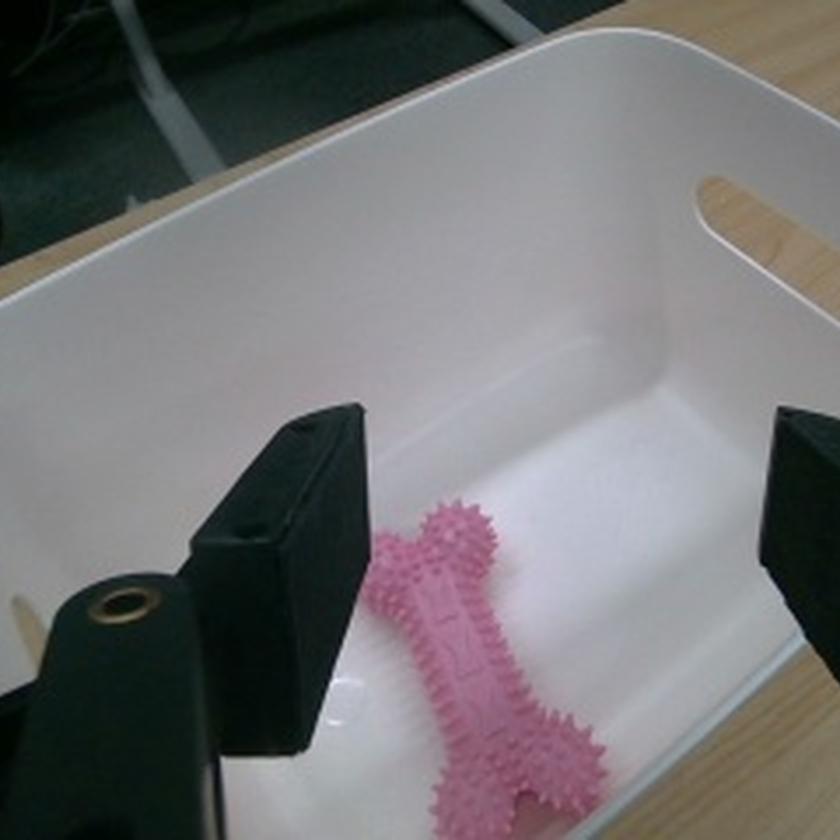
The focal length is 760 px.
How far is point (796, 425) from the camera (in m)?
0.094
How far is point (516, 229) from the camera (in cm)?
30.0
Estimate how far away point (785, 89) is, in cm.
48.3
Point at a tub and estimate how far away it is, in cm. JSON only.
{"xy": [488, 264], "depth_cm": 30.4}
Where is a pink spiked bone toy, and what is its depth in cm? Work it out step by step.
Pixel: (481, 684)
Edge pixels: (432, 511), (521, 798)
Apparent span = √((521 − 432)² + (798 − 511)²) = 300 px
Physical span ≈ 10.2 cm
Distance from the camera = focal length × physical span ÷ apparent span = 760 × 10.2 ÷ 300 = 25.8 cm
